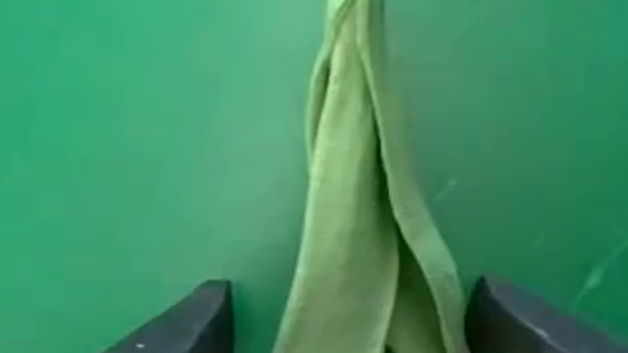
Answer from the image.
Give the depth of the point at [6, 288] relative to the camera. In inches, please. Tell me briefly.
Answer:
The distance from the camera to the point at [6, 288] is 4 inches.
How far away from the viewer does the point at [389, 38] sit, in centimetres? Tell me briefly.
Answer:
The point at [389, 38] has a depth from the camera of 11 centimetres.
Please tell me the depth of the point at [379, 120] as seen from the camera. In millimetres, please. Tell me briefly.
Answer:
The camera sees the point at [379, 120] at a depth of 104 millimetres.
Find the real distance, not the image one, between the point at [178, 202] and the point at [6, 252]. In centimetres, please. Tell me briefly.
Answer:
The point at [178, 202] and the point at [6, 252] sit about 3 centimetres from each other.
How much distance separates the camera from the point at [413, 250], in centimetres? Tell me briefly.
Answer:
The depth of the point at [413, 250] is 10 centimetres.
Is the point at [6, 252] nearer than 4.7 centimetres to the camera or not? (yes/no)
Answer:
No.
